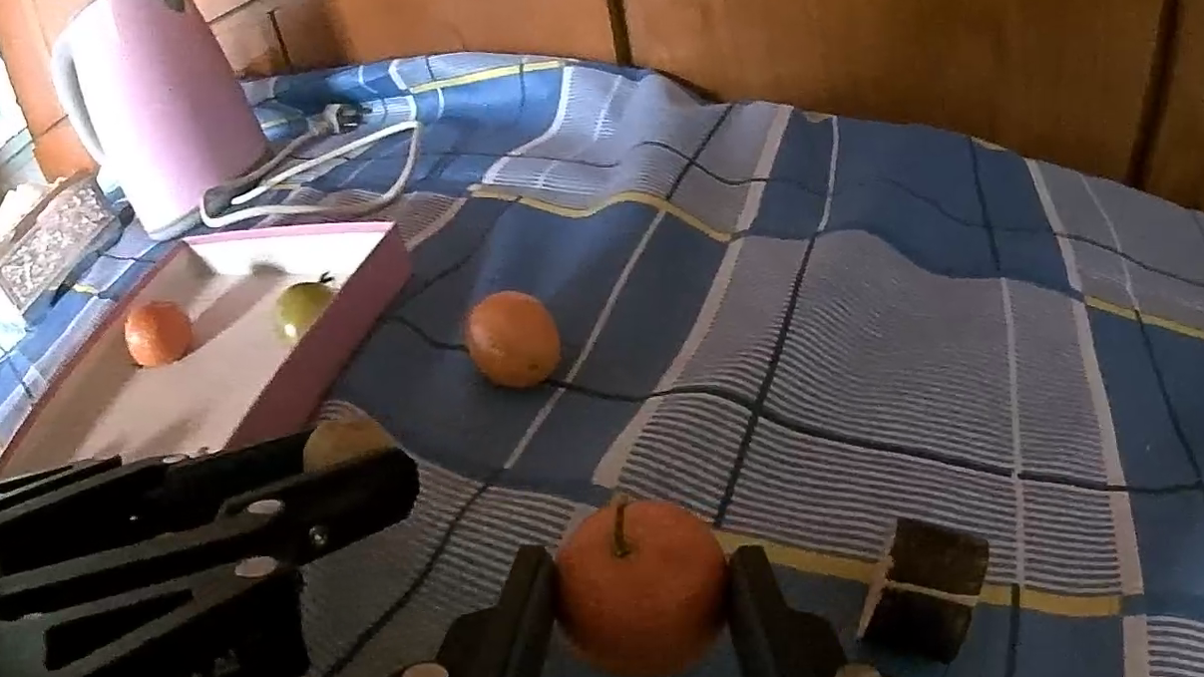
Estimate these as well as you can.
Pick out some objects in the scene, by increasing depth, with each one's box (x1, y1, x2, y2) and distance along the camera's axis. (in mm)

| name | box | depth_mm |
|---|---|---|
| green fruit | [275, 278, 335, 343] | 236 |
| white power cord | [200, 120, 422, 227] | 442 |

